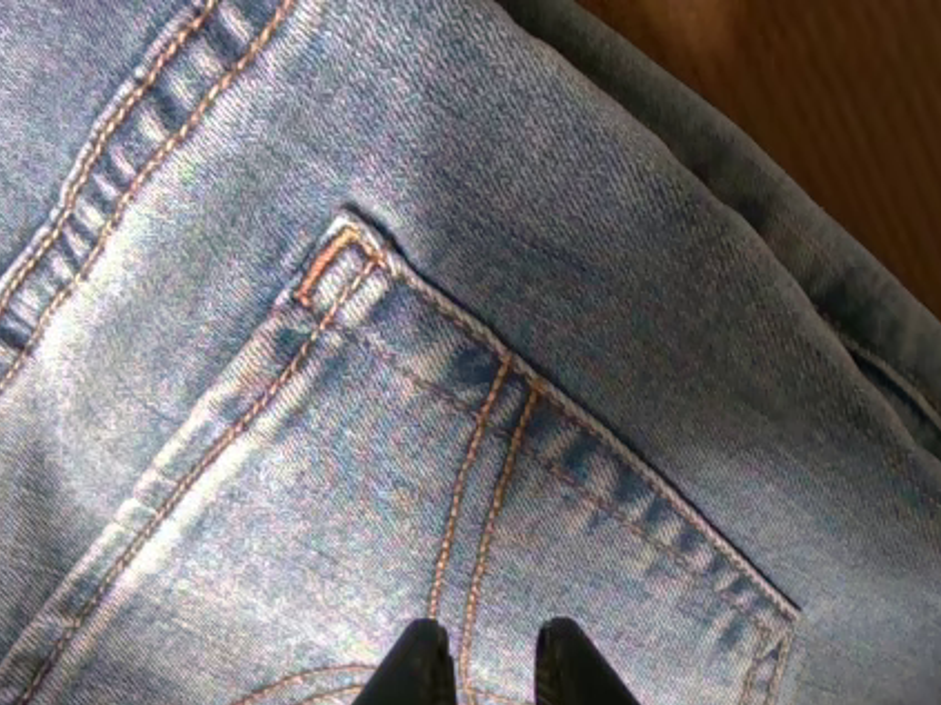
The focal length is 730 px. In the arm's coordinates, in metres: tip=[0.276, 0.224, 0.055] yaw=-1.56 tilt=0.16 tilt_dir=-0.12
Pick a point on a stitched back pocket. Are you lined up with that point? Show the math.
Stitched back pocket: at (383, 488)
Going straight down, the gripper lands at: (486, 549)
Offset right in the image ≈ -0.017 m
Offset up in the image ≈ 0.012 m
Image right, in the arm's axes = (cos(yaw), sin(yaw)) = (cos(-1.56), sin(-1.56)) = (0.011, -1.000)
Image up, in the arm's axes = (-sin(yaw), cos(yaw)) = (1.000, 0.011)
Move = offset right × image right + offset up × image up = -0.017 × (0.011, -1.000) + 0.012 × (1.000, 0.011) = (0.012, 0.017) m
Target = tip + move = (0.276, 0.224) + (0.012, 0.017) = (0.288, 0.241) m
Distance to move = √(0.012² + 0.017²) = 0.021 m
Lined up (within 0.02 m)? 0.021 ≥ 0.02, so no
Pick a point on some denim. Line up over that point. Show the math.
Denim: at (328, 325)
Going straight down, the gripper lands at: (486, 549)
Offset right in the image ≈ -0.023 m
Offset up in the image ≈ 0.039 m
Image right, in the arm's axes = (cos(yaw), sin(yaw)) = (cos(-1.56), sin(-1.56)) = (0.011, -1.000)
Image up, in the arm's axes = (-sin(yaw), cos(yaw)) = (1.000, 0.011)
Move = offset right × image right + offset up × image up = -0.023 × (0.011, -1.000) + 0.039 × (1.000, 0.011) = (0.039, 0.023) m
Target = tip + move = (0.276, 0.224) + (0.039, 0.023) = (0.315, 0.247) m
Distance to move = √(0.039² + 0.023²) = 0.045 m
Lined up before the move (within 0.02 m)? 0.045 ≥ 0.02, so no
